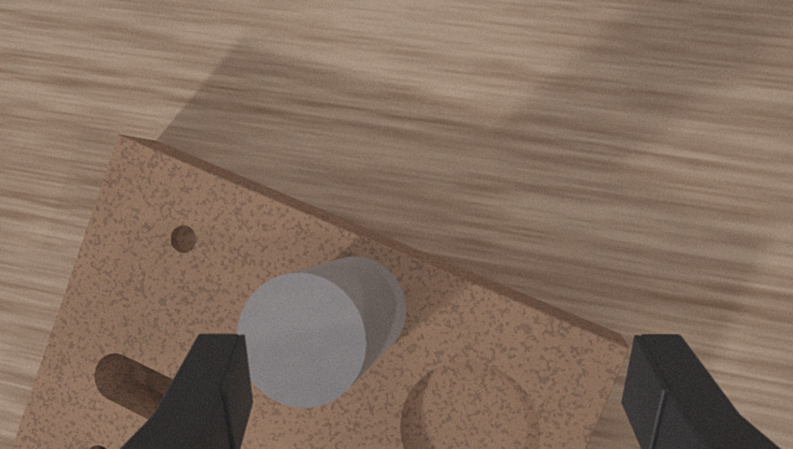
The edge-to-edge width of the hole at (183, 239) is 0.4 in.
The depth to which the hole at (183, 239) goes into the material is 0.2 in.
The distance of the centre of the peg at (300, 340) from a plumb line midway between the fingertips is 1.8 in.
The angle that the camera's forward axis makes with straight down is 12°.
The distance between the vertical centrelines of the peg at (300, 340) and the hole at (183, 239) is 3.0 in.
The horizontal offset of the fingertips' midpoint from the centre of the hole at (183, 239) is 4.7 in.
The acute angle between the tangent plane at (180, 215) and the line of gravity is 90°.
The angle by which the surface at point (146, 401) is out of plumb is 0°.
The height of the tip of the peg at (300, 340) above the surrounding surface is 2.5 in.
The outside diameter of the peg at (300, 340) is 1.6 in.
